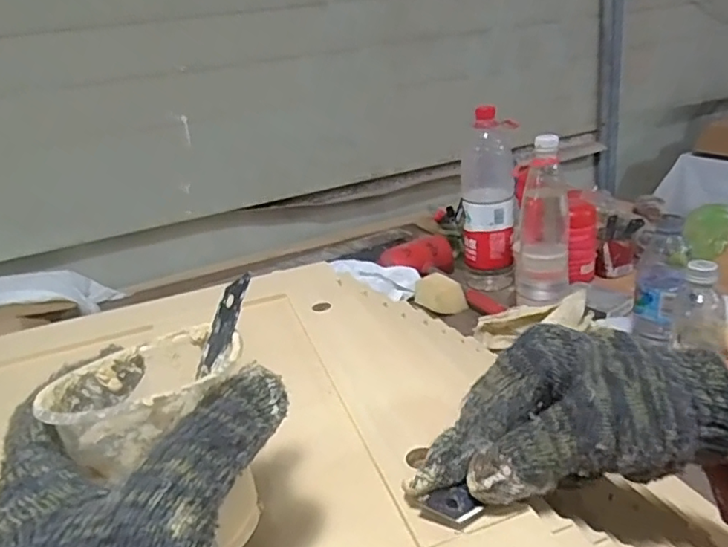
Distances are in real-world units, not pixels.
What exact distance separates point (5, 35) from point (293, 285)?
2.928 ft

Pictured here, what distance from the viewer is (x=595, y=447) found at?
0.231 m

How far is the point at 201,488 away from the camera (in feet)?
0.537

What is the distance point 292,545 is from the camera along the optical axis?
0.240 metres

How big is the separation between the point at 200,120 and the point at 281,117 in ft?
0.573

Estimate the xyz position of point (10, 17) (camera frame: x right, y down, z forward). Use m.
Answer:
(-0.619, -0.448, 0.999)

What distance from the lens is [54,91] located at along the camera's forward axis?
107.3 centimetres

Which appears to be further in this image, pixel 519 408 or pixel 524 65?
pixel 524 65

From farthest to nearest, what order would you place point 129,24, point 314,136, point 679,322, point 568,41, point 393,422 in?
point 568,41 > point 314,136 > point 129,24 > point 679,322 > point 393,422

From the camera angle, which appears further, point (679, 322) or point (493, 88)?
point (493, 88)

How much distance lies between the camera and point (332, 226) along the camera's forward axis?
1373 mm

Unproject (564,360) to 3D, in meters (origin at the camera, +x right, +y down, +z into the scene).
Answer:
(0.087, 0.037, 0.246)

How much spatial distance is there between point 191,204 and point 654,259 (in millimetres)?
891

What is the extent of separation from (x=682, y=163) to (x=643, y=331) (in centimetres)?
101.2

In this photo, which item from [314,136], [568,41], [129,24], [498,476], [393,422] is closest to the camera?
[498,476]

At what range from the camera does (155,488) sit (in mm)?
160

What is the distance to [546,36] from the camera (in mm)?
1427

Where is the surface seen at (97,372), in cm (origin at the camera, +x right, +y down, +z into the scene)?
(-10.1, 3.8, 21.7)

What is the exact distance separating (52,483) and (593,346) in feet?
0.687

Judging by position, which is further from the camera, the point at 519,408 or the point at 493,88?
the point at 493,88

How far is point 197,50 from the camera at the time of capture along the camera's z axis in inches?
44.84

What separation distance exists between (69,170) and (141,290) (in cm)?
27.6

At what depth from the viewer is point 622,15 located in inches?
60.61
